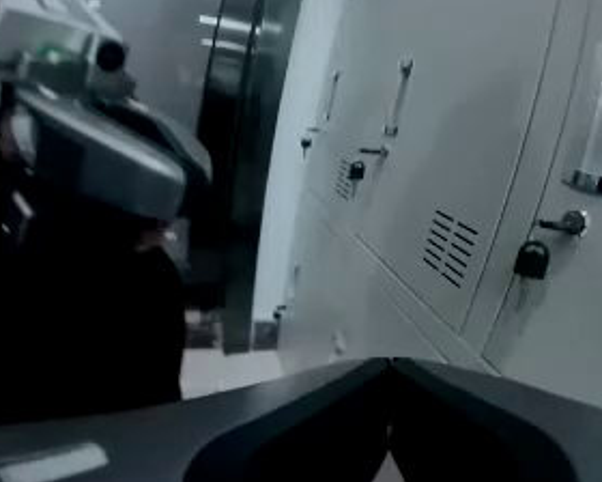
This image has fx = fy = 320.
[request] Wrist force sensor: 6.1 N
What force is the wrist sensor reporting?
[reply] The wrist sensor is reporting a force of 6.1 N.
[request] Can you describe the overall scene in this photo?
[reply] The view is tilted and dim, showing a row of pale cabinets with vents, handles and keys along the right side. On the left is a blurry figure in dark clothing with a bulky grey device near the top. Dark gripper jaws show at the bottom edge, and a light floor is visible beyond.
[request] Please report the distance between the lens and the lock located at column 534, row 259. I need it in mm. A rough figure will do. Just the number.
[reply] 191
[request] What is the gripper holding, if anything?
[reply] Nothing visible
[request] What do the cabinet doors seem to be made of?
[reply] Painted metal
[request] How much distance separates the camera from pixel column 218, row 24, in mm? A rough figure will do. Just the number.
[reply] 763
